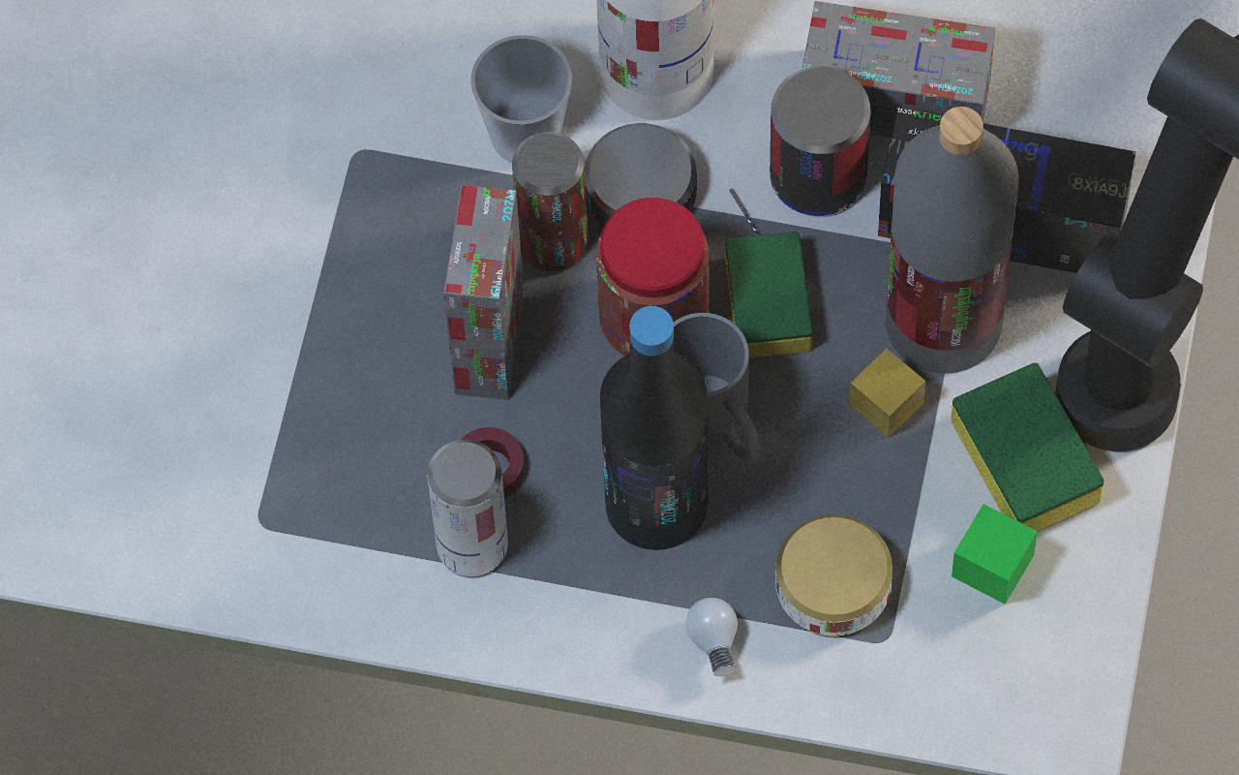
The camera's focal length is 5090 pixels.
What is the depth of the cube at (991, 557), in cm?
375.4
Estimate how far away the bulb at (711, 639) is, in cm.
364.7
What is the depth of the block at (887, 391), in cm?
377.9
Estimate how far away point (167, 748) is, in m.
4.621
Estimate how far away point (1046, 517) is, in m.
3.737
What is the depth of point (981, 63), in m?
3.834
